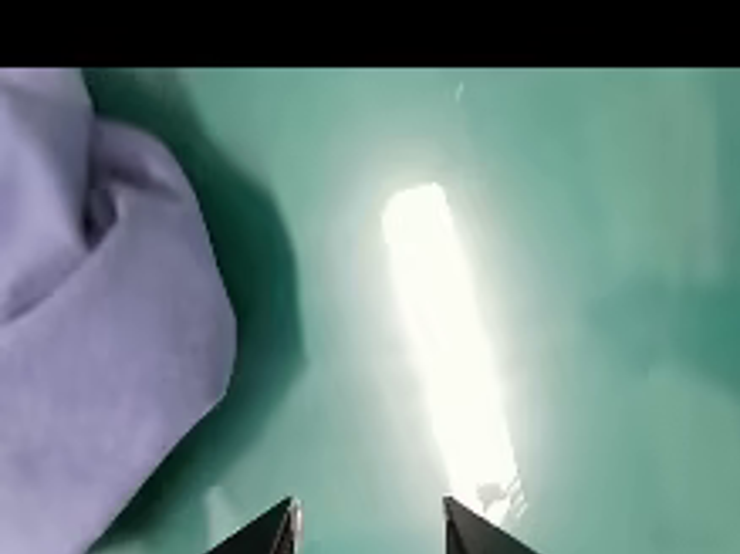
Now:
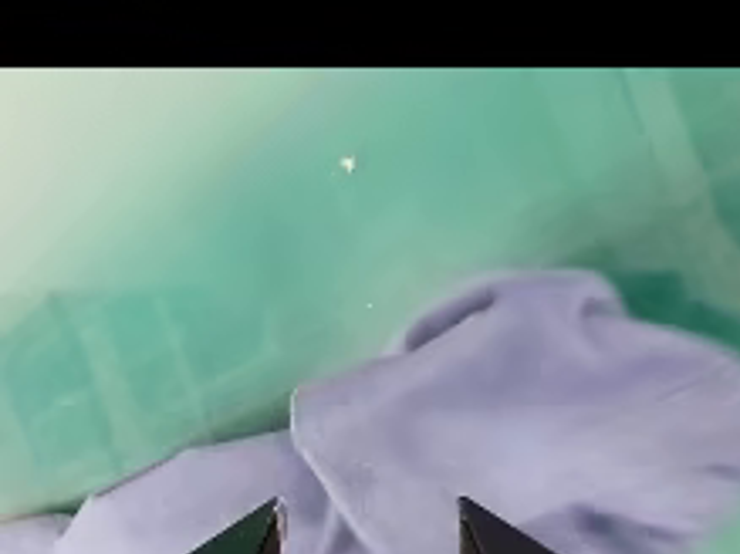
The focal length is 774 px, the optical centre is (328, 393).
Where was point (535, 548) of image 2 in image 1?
on the gripper
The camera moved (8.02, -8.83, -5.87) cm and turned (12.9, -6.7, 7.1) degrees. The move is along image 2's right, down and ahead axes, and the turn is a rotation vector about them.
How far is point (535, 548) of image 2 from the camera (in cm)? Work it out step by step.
In image 1: it moves with the camera, so can't triangulate
Depth ≈ 16.1 cm
